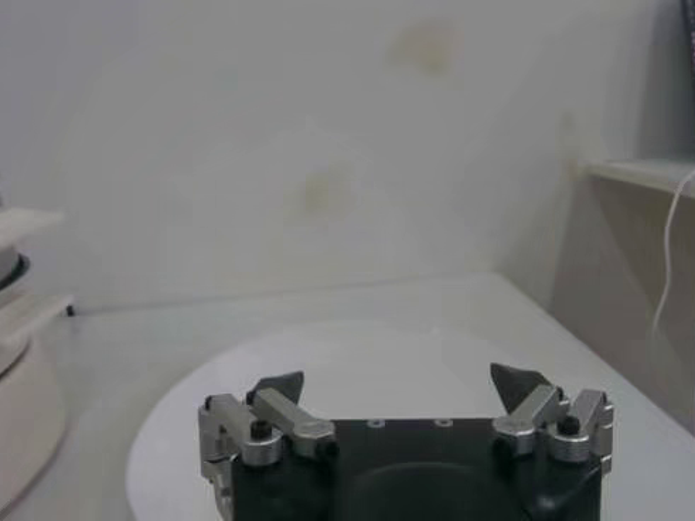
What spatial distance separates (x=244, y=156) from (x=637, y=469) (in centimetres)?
55.2

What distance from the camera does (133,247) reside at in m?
0.66

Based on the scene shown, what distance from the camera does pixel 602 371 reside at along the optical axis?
16.74 inches

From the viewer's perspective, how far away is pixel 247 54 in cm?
60.1

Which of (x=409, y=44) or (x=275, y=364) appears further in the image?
(x=409, y=44)

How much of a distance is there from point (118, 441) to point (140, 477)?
0.10 metres

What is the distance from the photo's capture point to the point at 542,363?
0.45 metres

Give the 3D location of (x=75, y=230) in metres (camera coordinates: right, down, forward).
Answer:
(-0.364, -0.041, 0.647)

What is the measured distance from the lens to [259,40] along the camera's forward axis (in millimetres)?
598

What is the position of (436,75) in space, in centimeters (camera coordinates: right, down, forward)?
(12.1, -24.9, 62.6)

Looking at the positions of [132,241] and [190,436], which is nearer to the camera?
[190,436]

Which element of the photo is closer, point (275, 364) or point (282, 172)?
point (275, 364)

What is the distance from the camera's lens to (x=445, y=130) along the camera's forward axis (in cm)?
64.7

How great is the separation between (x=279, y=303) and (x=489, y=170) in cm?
35.6

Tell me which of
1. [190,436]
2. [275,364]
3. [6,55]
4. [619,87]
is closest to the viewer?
[190,436]

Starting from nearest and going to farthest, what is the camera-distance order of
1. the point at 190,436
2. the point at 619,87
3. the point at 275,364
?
the point at 190,436
the point at 275,364
the point at 619,87

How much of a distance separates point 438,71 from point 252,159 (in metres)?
0.28

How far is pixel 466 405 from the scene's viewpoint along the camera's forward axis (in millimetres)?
392

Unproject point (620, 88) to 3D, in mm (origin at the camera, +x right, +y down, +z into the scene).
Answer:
(394, -248, 647)

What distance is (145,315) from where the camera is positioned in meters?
0.65

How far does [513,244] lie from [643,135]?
0.25m

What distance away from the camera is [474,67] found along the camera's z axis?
0.63 m

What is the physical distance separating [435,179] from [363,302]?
8.07 inches
